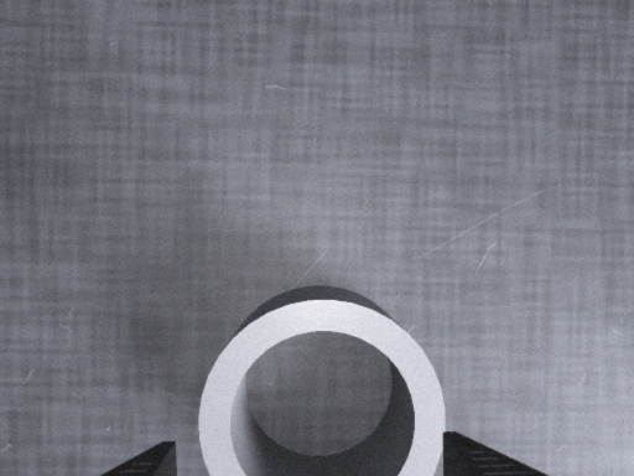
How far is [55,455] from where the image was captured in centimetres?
22.5

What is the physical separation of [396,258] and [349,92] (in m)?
0.089

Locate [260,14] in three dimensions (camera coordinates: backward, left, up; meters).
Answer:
(-0.225, 0.029, 0.114)

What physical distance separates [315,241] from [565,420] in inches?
6.40

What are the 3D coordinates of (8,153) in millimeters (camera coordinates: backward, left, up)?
(-223, 156, 43)

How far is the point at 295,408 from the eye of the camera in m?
0.228

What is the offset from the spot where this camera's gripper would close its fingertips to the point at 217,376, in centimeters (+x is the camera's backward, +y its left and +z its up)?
(-5.1, 3.9, 1.0)

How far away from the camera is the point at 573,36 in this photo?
0.230 m

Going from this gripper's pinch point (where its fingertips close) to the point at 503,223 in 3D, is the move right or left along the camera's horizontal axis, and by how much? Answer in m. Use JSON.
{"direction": "right", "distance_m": 0.099}

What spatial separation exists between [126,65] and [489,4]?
0.621ft

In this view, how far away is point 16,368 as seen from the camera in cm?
22.4

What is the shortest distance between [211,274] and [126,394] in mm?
75

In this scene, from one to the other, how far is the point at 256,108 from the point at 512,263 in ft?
0.509

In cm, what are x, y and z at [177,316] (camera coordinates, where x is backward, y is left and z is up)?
(-22.6, 7.2, -4.0)

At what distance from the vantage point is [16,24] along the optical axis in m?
0.222

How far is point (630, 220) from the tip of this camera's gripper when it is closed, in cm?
21.1

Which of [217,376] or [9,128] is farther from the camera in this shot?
[9,128]

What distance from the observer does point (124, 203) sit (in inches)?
8.84

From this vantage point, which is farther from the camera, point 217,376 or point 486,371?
point 486,371

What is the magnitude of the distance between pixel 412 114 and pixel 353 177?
0.045 meters

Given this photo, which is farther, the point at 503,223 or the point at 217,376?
the point at 503,223

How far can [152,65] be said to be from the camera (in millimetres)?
224

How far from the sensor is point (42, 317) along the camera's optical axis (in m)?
0.224

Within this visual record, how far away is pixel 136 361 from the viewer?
0.226 m
